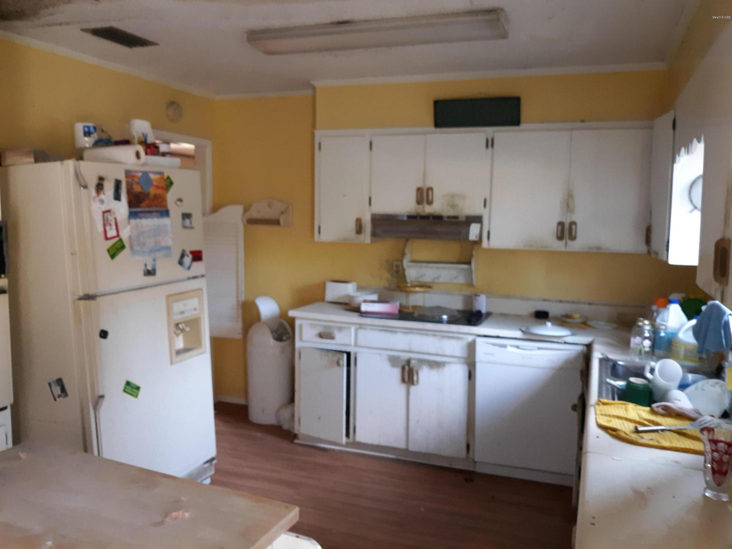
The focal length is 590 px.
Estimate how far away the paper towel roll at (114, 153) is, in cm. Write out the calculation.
Edges: (82, 155), (145, 155)
Actual span ≈ 31.5 cm
Apparent span = 145 - 82 = 63 px
Depth = focal length * actual span / apparent span = 590 * 31.5 / 63 = 295.0 cm
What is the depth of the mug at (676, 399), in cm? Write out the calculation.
Edges: (664, 398), (693, 408)
Actual span ≈ 12.1 cm
Apparent span = sqrt((693 - 664)^2 + (408 - 398)^2) = 31 px
Depth = focal length * actual span / apparent span = 590 * 12.1 / 31 = 230.3 cm
